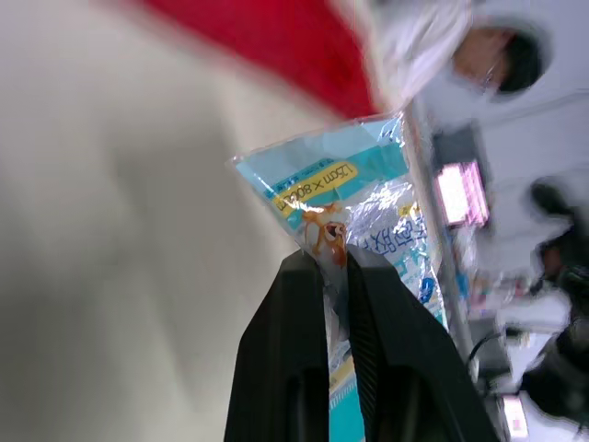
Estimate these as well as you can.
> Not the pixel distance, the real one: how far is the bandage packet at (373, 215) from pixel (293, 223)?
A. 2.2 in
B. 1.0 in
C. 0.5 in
B. 1.0 in
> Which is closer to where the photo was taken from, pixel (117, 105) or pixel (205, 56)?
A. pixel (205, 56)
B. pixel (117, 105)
B. pixel (117, 105)
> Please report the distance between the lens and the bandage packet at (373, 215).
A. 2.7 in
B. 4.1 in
B. 4.1 in
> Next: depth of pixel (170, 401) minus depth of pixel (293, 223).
0.8 in.
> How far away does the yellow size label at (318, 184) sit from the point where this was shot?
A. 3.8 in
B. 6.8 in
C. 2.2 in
A. 3.8 in
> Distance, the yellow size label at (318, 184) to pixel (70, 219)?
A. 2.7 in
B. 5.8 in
A. 2.7 in
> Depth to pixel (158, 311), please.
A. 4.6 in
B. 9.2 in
A. 4.6 in
